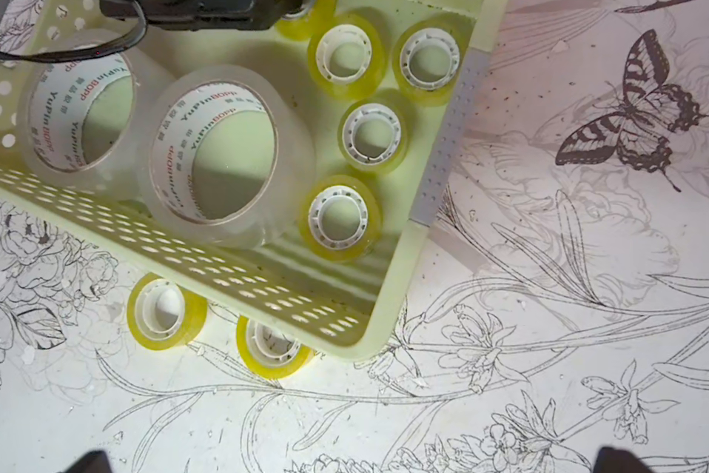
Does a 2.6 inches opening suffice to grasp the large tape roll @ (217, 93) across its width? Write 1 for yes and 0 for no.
0
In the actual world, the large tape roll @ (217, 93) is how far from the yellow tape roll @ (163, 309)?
~5.4 inches.
